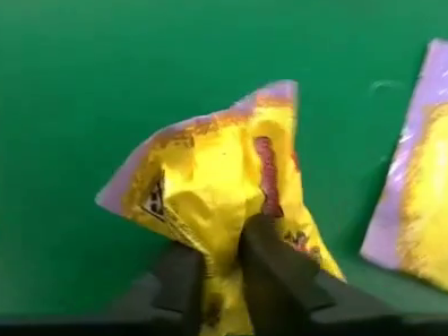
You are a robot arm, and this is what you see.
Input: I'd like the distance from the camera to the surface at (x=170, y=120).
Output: 11.8 centimetres.
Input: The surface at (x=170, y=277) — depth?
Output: 6.8 centimetres.
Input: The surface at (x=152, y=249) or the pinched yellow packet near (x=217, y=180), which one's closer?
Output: The pinched yellow packet near (x=217, y=180).
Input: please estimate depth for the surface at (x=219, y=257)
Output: 9.1 centimetres.
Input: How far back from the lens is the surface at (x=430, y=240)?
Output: 11.5 centimetres.
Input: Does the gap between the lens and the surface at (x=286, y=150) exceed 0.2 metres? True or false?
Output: False.
